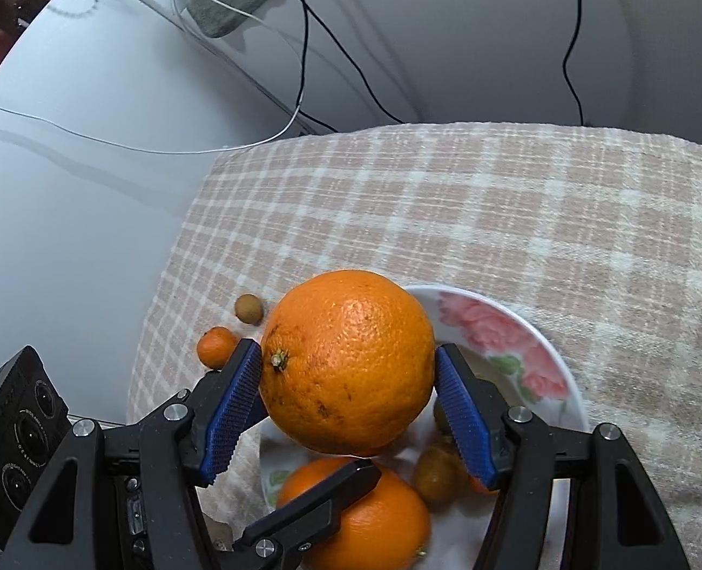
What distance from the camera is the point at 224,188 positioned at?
0.40 m

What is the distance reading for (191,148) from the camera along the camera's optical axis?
43.2 cm

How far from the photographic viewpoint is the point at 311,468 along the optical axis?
140 mm

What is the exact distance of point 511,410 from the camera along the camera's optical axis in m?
0.08

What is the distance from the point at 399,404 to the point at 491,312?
6.3 cm

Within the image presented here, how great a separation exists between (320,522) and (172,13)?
1.948 feet

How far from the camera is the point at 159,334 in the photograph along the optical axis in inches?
15.30

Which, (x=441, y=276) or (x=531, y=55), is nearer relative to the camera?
(x=441, y=276)

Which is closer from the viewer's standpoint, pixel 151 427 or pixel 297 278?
pixel 151 427

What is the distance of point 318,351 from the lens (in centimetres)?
10.5

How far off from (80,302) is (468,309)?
0.48m

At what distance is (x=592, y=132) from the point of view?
15.3cm

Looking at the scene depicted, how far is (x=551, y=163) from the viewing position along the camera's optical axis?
0.544ft

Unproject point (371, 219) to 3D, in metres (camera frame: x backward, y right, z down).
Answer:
(-0.237, 0.015, -0.047)

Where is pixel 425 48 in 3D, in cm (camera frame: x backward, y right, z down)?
(-29.9, 8.6, -26.3)

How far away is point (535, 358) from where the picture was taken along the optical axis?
0.399ft

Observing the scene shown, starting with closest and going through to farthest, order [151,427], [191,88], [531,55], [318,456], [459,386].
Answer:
[151,427] < [459,386] < [318,456] < [531,55] < [191,88]

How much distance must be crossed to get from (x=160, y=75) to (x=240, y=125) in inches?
6.47

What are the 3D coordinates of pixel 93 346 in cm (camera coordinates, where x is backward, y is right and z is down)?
(-38.0, -37.9, 9.9)

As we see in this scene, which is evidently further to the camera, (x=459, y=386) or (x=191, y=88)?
(x=191, y=88)

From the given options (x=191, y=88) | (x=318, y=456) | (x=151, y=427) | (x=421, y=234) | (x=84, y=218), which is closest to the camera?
(x=151, y=427)

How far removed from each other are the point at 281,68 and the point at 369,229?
0.36 m

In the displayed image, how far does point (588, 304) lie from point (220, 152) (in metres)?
0.51
